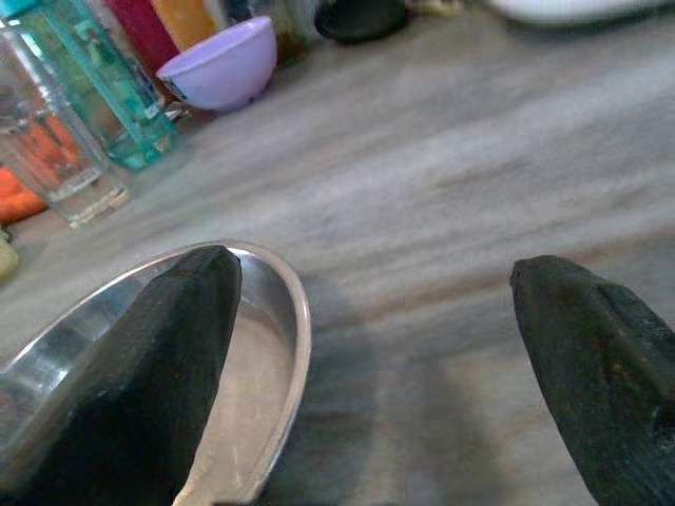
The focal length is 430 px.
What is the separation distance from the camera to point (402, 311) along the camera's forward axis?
0.148 m

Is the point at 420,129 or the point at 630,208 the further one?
the point at 420,129

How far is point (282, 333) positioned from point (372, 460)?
61 millimetres

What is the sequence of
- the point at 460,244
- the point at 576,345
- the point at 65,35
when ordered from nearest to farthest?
the point at 576,345, the point at 460,244, the point at 65,35

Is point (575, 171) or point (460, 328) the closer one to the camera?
point (460, 328)

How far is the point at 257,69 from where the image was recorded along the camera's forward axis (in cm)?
42.1

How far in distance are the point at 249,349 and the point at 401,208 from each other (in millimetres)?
91

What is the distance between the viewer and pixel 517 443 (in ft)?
0.338

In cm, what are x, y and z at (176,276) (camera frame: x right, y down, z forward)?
(-3.1, 0.6, 8.2)

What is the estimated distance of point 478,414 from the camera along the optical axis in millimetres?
112

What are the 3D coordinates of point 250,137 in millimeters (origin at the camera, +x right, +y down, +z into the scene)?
(-70, -88, 342)

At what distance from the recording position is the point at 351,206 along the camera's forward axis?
0.211 metres

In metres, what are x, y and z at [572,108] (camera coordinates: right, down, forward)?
(0.111, -0.066, 0.202)

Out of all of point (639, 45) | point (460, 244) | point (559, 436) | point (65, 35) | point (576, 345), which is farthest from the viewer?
point (65, 35)

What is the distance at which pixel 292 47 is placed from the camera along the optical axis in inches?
18.96

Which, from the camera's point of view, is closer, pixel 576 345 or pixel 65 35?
pixel 576 345

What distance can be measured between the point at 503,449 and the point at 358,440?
39 millimetres

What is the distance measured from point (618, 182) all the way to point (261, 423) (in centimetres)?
15.2

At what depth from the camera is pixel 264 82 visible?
434mm

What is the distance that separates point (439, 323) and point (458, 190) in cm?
7.4

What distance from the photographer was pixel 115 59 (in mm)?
383

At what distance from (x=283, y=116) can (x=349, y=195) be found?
6.45 inches

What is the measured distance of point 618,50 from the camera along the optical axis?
224mm
